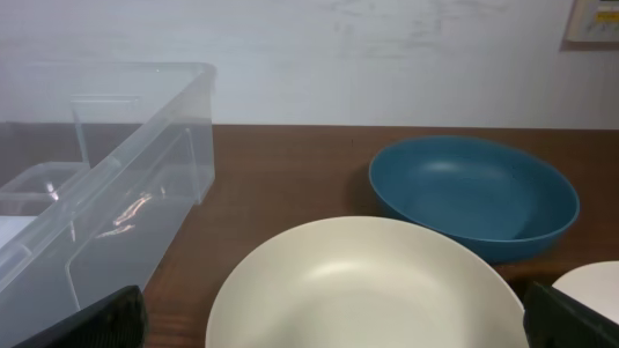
Estimate how far from the lens the point at (x=256, y=118) is. Answer: 62.8 cm.
Looking at this photo, what's the depth of the point at (x=235, y=335)? Answer: 24.9 cm.
Give me the depth of the point at (x=465, y=45). Answer: 54.1 cm.
How far back from the lens is the point at (x=598, y=124)? Answer: 58.3 cm.
